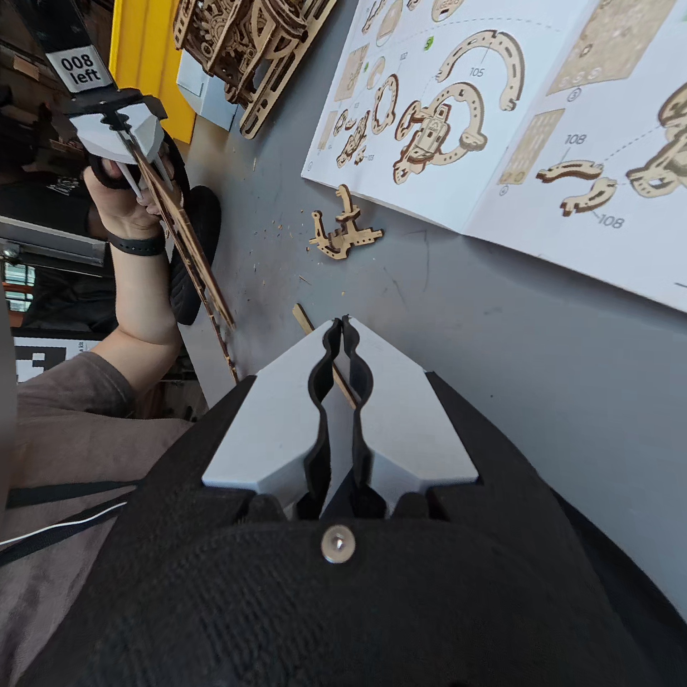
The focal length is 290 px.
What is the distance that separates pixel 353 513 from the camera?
0.463ft

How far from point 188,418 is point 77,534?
2719mm

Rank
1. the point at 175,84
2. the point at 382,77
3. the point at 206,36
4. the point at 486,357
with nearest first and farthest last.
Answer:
1. the point at 486,357
2. the point at 382,77
3. the point at 206,36
4. the point at 175,84

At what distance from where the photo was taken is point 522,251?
3.99 inches

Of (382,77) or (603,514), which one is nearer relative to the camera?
(603,514)

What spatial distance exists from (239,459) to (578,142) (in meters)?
0.14

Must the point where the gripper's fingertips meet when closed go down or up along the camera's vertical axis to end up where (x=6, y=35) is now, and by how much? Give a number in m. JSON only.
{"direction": "up", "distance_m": 4.277}

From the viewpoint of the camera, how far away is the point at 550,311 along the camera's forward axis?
103 mm

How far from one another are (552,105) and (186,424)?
438 millimetres

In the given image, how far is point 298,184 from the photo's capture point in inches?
8.99

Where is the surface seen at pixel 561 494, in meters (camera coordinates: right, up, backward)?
(0.074, -0.051, -0.098)

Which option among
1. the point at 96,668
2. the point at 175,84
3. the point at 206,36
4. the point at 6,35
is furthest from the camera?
the point at 6,35

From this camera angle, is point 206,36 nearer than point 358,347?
No

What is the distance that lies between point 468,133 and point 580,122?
38mm

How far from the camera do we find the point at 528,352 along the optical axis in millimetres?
107

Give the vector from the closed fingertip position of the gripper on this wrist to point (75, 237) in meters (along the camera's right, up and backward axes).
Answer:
(-0.569, 0.214, -0.461)

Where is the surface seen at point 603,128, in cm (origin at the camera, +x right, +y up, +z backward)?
(7.8, 6.4, -8.6)

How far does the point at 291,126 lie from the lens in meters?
0.24

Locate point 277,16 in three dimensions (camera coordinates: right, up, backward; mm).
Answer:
(-43, 211, -186)

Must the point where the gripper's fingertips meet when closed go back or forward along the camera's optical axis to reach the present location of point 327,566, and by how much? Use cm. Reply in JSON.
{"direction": "back", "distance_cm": 10.5}

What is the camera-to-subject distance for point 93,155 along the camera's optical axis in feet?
0.82

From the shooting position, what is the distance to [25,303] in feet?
10.36

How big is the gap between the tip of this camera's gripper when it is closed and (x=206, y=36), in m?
0.25

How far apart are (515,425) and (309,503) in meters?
0.14

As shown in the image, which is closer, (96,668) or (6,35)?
(96,668)

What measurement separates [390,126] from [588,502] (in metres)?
0.17

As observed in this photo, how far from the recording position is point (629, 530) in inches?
3.37
